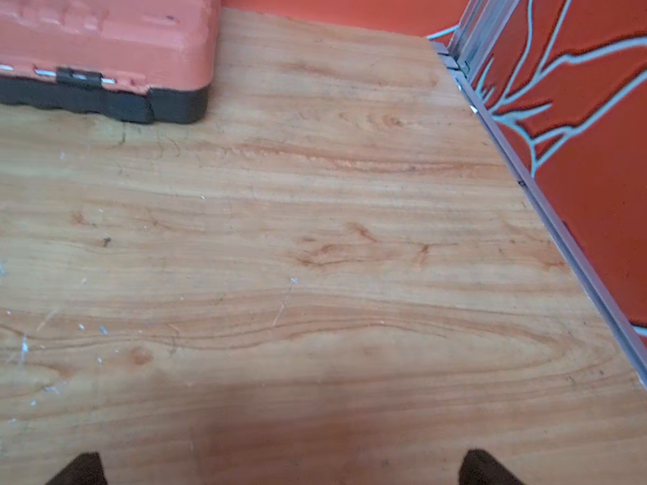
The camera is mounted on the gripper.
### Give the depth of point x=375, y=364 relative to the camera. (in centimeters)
18.2 centimeters

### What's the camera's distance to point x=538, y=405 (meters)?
0.195 meters

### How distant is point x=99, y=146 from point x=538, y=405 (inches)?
11.0 inches

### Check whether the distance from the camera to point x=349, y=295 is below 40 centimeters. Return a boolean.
true

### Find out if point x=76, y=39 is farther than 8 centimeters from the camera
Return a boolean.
true

